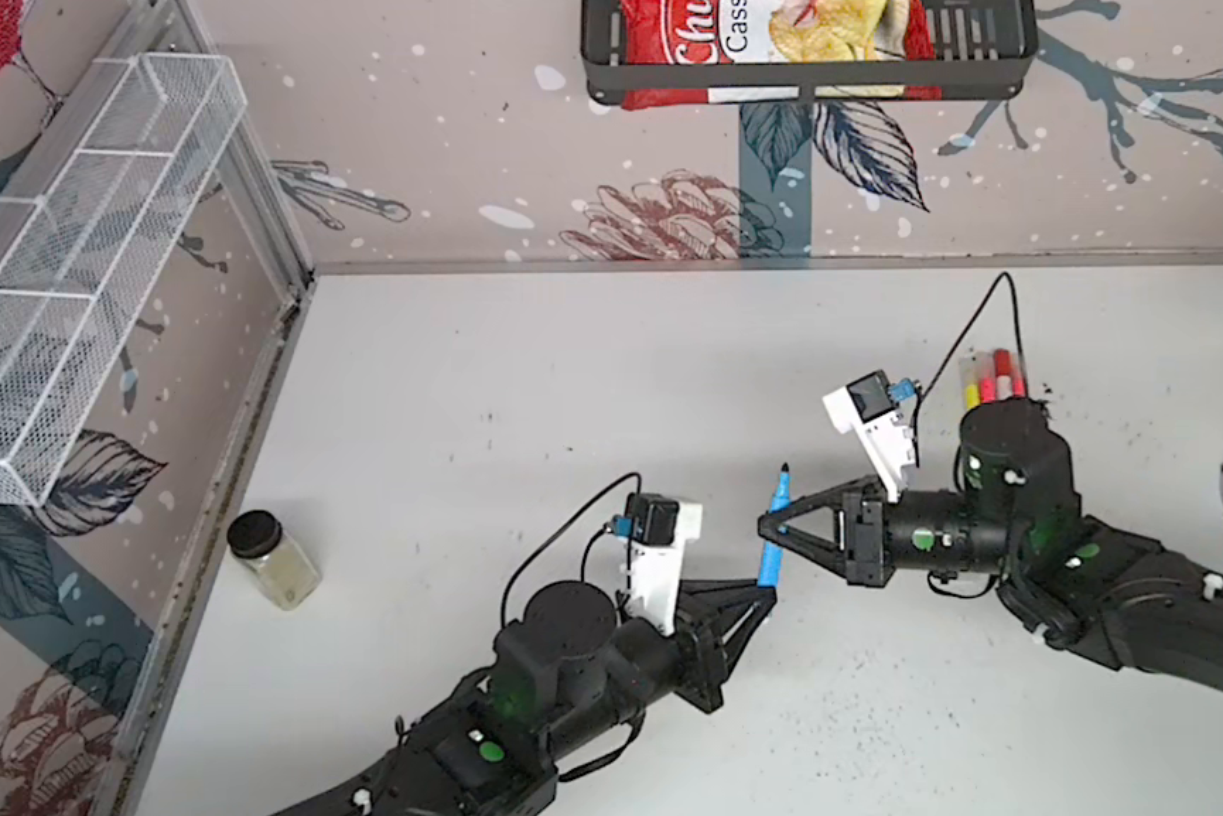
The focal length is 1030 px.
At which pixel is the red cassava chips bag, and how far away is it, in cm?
(721, 0), 89.9 cm
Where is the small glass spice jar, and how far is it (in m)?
(263, 546), 0.886 m
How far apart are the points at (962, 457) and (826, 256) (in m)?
0.624
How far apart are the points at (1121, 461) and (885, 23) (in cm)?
50.7
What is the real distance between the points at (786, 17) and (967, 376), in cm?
44.3
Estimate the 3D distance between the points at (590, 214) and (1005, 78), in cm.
51.8
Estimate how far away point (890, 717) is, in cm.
88.5
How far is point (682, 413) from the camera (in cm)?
110.0
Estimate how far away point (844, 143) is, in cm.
116.4
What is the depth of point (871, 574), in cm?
70.5
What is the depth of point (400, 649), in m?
0.957
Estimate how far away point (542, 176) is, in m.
1.179
